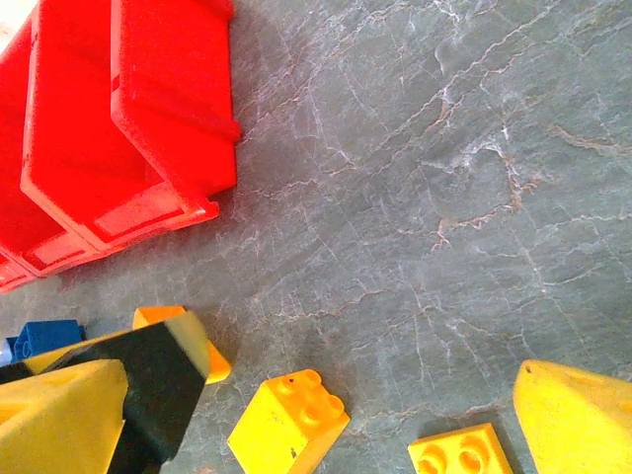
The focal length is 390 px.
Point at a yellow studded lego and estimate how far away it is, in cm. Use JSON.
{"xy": [292, 420], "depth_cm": 15.5}
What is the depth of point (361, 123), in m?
0.188
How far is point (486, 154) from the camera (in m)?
0.151
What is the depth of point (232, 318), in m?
0.228
